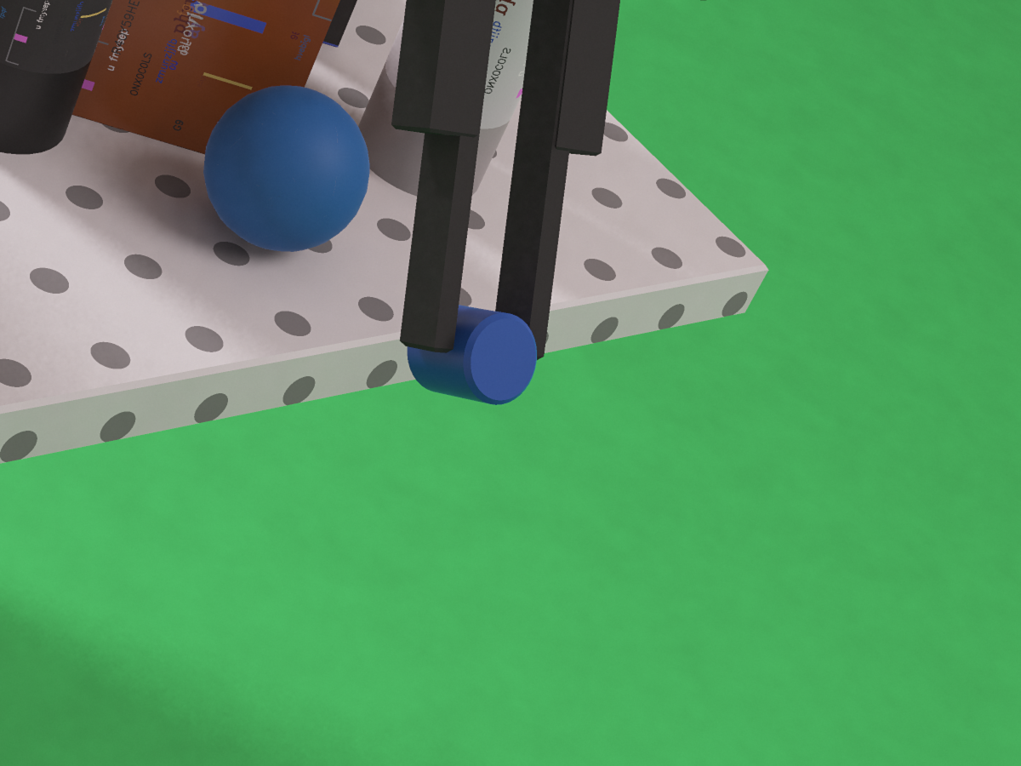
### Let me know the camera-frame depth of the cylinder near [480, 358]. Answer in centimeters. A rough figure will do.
72

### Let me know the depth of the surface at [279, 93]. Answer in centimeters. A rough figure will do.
105

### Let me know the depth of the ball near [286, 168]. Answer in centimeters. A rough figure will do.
103

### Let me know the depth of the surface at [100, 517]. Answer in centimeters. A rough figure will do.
213

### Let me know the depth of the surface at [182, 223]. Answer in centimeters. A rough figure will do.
107

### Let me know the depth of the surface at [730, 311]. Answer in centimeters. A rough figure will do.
123

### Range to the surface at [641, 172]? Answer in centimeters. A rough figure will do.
125

